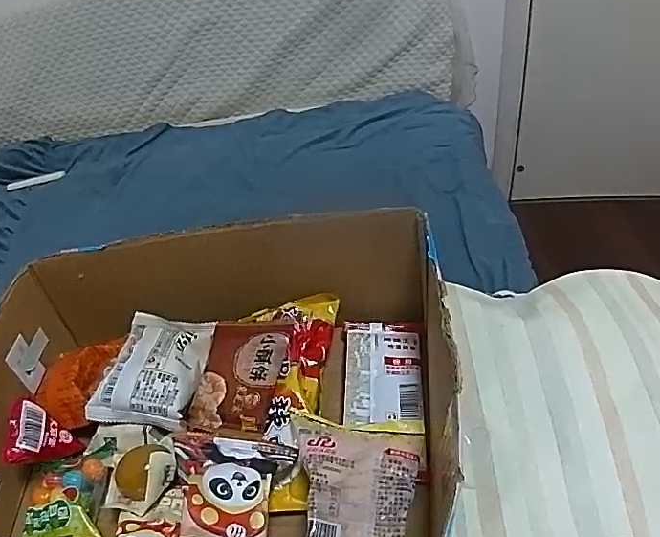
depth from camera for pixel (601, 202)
around 6.1 feet

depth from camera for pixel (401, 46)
around 4.7 feet

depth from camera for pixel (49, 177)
around 4.5 feet

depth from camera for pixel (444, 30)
around 4.7 feet

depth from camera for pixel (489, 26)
around 4.9 feet

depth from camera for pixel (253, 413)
around 1.1 feet

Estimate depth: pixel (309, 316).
around 1.4 feet

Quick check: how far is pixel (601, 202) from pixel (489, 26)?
around 2.5 feet

